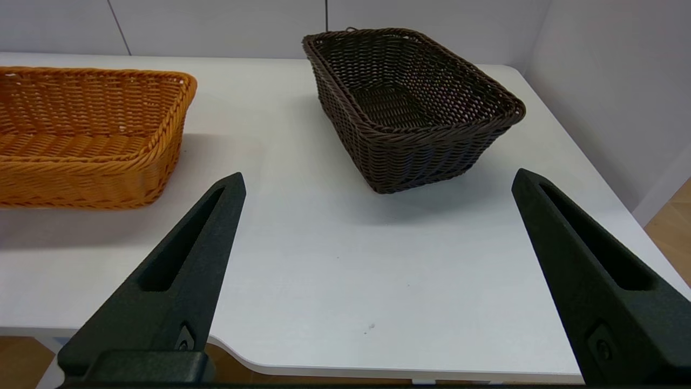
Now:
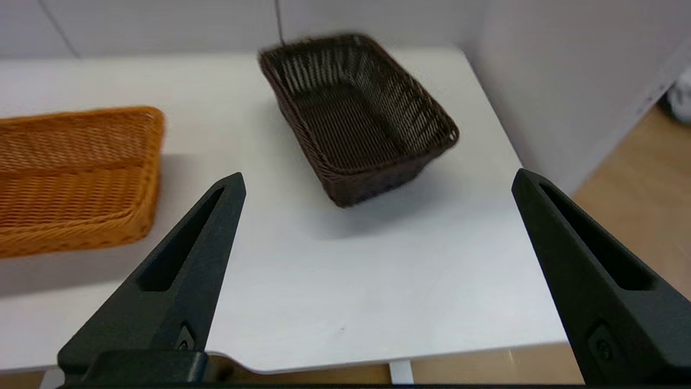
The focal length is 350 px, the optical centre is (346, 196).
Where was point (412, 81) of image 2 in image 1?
[466, 65]
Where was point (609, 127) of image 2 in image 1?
out of view
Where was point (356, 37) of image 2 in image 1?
[404, 32]
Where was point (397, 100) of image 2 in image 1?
[448, 90]
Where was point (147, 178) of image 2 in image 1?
[164, 129]
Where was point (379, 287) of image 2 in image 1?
[423, 281]
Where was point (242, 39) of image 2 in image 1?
[287, 43]
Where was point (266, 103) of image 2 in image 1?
[306, 98]
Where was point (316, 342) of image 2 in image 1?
[336, 339]
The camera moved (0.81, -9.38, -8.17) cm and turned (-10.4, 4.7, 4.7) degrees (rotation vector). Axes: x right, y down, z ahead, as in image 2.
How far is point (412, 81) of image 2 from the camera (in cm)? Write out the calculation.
In image 1: (466, 65)
Lens distortion: small
With the camera's turn undone = (466, 65) rotated by (10.4, -4.7, -4.7) degrees = (430, -18)
Shift in y = -18 - 81 = -99 px
Pixels from centre = -18 - 196 = -214 px
Depth = (focal length * move down - pixels from centre * move ahead) / shift = (350 * (-9.38) - (-214) * (-8.17)) / (-99) = (-3283 - 1748.38) / (-99) = -5031.38 / (-99) = 50.8 cm
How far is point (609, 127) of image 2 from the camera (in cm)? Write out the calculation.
In image 1: out of view, so can't triangulate
Estimated depth: about 40.0 cm
